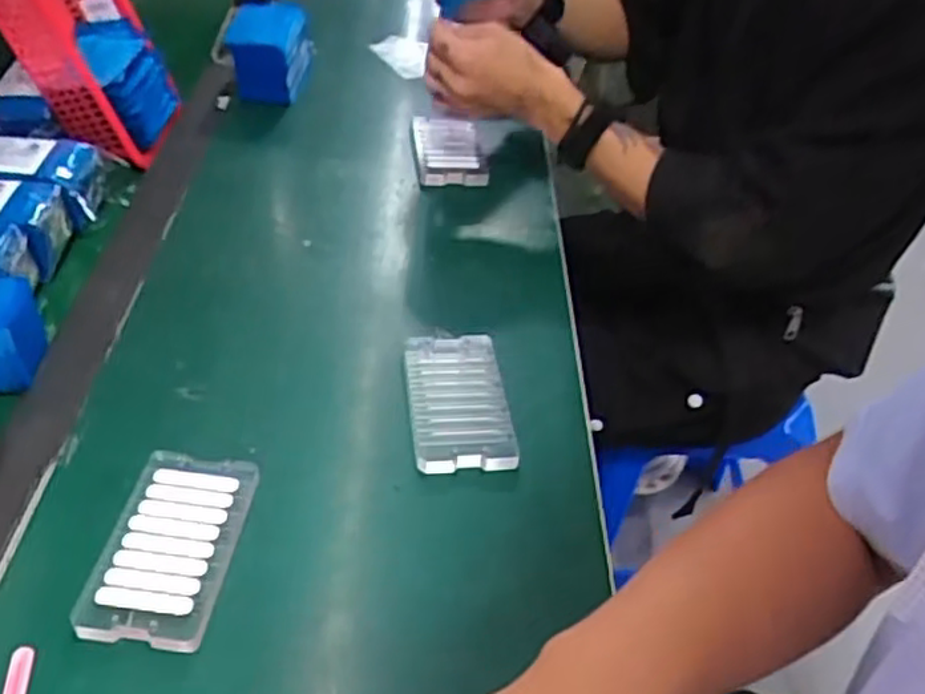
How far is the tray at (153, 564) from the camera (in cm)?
48.1
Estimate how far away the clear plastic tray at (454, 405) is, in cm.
59.5
